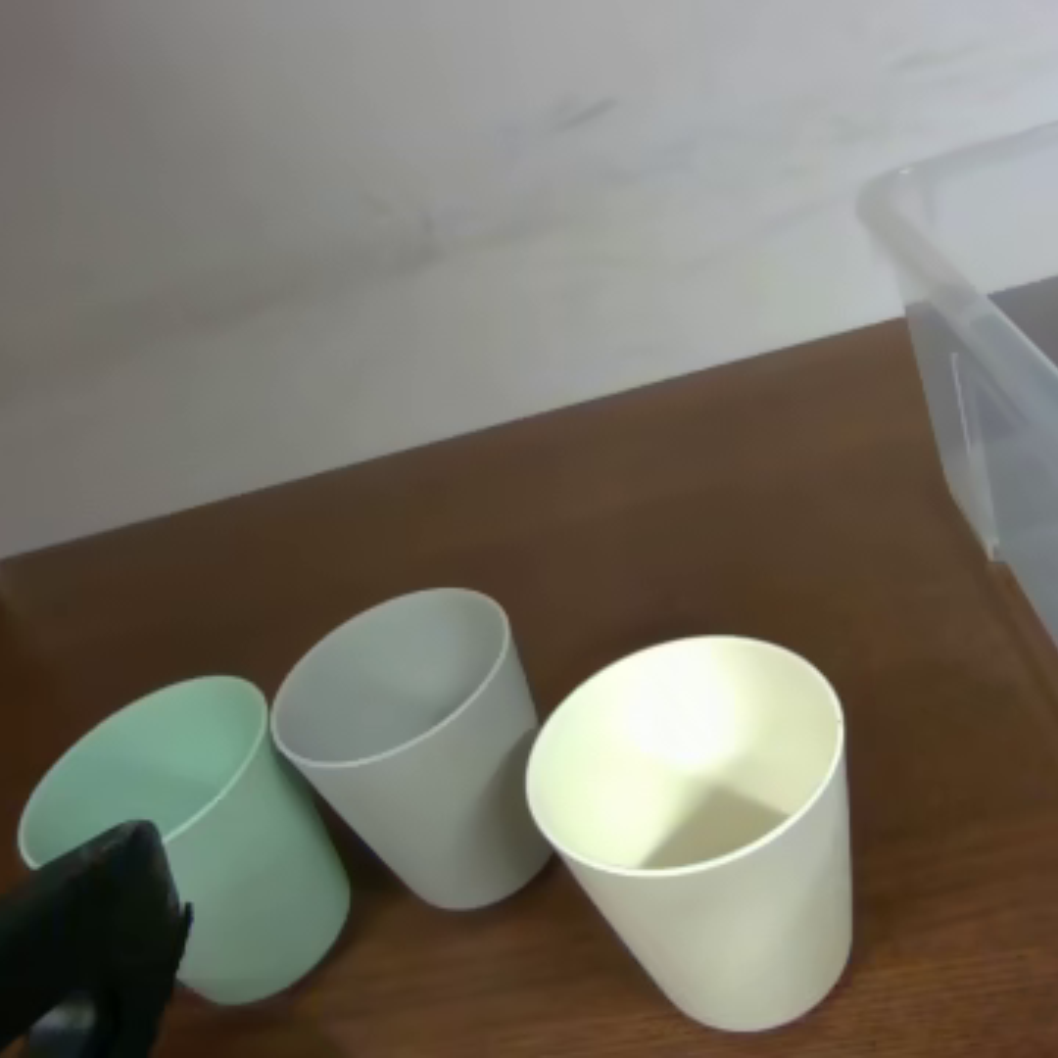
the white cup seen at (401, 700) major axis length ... 0.101 meters.
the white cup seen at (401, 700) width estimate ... 0.067 meters.
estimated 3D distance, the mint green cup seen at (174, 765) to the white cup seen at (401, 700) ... 0.079 meters.
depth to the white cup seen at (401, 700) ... 0.332 meters.
